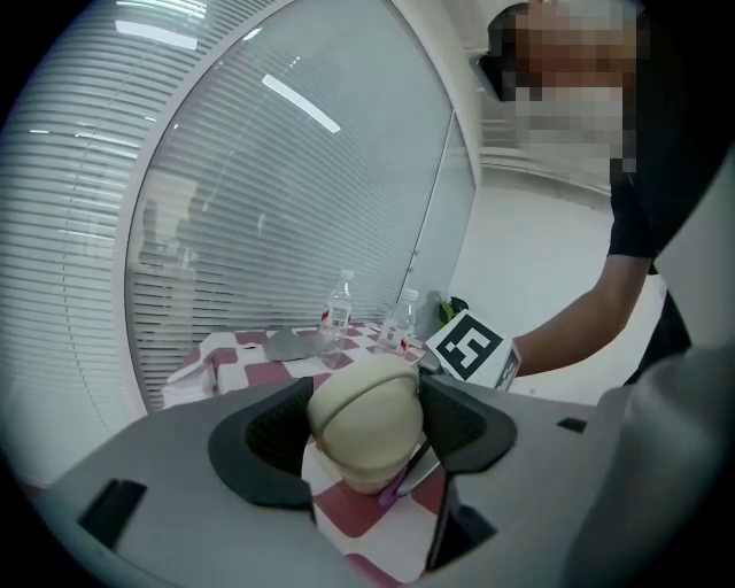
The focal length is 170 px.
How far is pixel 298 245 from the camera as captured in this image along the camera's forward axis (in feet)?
1.58

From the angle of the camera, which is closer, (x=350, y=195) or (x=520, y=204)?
(x=350, y=195)

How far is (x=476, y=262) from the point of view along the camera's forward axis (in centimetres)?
177.0

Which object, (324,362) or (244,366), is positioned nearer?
(244,366)

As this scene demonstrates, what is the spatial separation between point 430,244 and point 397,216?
0.45 m

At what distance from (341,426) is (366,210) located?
688 mm

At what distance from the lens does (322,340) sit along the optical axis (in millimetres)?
365

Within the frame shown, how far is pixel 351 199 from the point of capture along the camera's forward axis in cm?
57.2

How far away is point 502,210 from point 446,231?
44.38 inches

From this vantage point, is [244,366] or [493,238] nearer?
[244,366]

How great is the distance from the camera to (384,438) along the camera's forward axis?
6.9 cm

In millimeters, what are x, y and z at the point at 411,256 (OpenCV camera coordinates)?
(248, -208, 1004)

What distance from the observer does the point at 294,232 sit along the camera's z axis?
0.46m

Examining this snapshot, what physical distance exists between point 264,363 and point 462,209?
1960mm

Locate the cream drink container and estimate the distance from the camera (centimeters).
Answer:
[365,426], 6.8 centimeters

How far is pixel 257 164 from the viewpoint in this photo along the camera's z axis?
32.0 centimetres

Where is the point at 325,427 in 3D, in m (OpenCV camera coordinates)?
(-0.020, 0.063, 0.066)

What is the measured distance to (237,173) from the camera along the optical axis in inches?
11.58
